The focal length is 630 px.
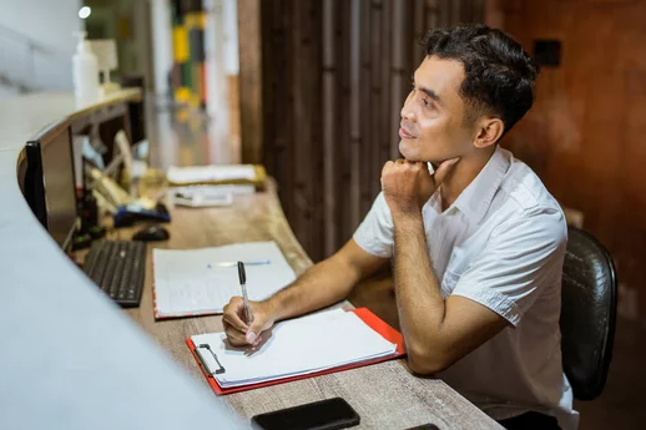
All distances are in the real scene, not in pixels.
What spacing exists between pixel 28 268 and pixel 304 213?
3.04m

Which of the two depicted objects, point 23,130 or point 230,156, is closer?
point 23,130

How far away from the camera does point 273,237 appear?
209cm

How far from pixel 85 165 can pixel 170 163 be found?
4596 mm

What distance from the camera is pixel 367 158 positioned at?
11.8 feet

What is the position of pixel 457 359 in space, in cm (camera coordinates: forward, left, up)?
(115, -24, -26)

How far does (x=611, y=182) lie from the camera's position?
2.95m

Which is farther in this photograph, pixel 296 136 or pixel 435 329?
pixel 296 136

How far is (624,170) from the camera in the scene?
114 inches

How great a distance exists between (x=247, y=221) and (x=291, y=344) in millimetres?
1114

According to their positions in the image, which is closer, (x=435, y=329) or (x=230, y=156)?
(x=435, y=329)

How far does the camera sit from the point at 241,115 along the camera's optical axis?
132 inches

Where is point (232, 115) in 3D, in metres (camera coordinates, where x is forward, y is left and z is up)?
(8.00, 1.15, 1.26)

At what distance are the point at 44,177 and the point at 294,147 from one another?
85.4 inches

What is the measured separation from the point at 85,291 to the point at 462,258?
96cm

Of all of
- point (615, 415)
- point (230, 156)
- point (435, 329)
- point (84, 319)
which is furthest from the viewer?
point (230, 156)

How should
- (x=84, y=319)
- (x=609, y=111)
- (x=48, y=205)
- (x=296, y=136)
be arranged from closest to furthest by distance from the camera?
(x=84, y=319) < (x=48, y=205) < (x=609, y=111) < (x=296, y=136)

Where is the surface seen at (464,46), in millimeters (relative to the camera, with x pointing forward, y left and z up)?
(1303, -290, 345)

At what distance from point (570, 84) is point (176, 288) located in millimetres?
2293

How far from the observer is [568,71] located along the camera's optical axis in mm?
3058

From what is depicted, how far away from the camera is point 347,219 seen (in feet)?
12.1

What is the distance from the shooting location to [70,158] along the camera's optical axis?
176cm

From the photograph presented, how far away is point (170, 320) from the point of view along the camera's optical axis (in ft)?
4.53
